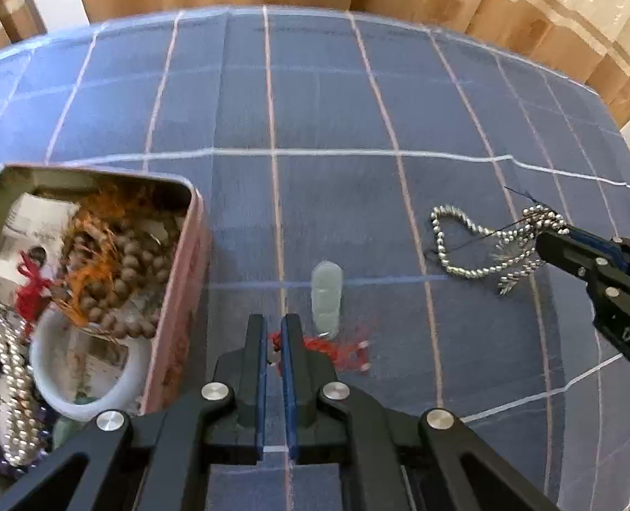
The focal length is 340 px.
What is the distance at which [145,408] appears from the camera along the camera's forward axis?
116mm

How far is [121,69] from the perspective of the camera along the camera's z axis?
0.23 metres

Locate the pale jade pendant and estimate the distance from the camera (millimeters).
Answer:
[326,298], 188 millimeters

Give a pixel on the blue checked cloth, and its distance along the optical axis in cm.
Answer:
[376, 106], 25.0 cm

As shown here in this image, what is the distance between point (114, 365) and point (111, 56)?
0.28 metres

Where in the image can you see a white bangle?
(90, 381)

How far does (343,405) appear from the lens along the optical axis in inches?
2.97

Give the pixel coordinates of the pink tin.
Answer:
(178, 353)

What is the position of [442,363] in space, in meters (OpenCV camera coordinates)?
(0.079, 0.065, 0.188)

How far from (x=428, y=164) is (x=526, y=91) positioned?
0.714 ft

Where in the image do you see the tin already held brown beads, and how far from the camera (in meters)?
[128,276], 0.138 meters

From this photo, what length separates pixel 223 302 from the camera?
0.600 feet

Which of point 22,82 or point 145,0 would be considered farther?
point 145,0

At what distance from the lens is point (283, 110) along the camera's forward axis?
0.24 m

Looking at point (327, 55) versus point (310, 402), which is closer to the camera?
point (310, 402)

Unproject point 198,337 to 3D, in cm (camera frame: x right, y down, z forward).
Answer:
(-6.3, 4.6, 17.4)

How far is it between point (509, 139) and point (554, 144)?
79mm

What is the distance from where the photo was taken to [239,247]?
19.5cm

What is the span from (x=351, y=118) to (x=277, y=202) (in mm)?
94

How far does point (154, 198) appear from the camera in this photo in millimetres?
172

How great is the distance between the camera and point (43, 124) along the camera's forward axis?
8.01 inches
